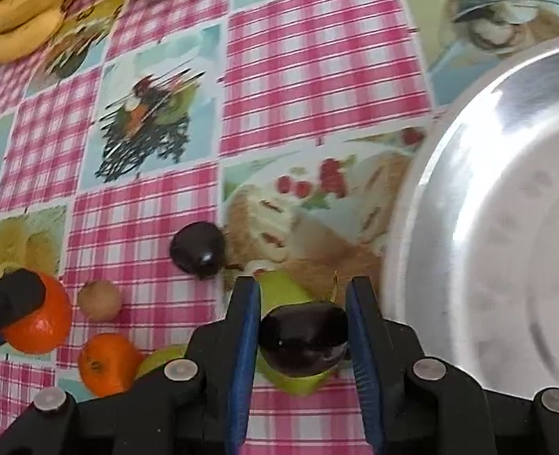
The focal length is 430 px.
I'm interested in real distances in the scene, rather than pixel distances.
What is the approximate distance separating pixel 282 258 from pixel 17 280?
12.6 cm

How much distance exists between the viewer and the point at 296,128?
23.6cm

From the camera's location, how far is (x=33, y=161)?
1.083 ft

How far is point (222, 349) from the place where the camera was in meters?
0.091

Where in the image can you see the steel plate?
[496,147]

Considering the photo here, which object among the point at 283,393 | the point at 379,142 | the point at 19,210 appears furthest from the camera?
the point at 19,210

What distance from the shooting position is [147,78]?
303 millimetres

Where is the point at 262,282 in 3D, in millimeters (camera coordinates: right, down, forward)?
(-7, 24, 185)

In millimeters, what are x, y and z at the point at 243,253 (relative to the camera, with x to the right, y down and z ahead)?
(-19, 14, 224)

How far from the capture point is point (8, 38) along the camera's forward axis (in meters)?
0.401

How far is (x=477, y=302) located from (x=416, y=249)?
40 mm

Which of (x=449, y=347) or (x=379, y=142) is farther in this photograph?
(x=379, y=142)

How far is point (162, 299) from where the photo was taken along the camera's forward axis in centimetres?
23.3

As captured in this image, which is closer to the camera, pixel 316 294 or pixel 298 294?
pixel 298 294

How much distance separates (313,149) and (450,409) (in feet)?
0.579

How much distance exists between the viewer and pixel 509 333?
161mm

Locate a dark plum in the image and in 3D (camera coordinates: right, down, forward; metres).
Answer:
[304, 340], at (0.007, 0.031, 0.116)

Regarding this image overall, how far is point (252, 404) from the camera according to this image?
19.4cm

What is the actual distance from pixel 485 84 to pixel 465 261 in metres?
0.079
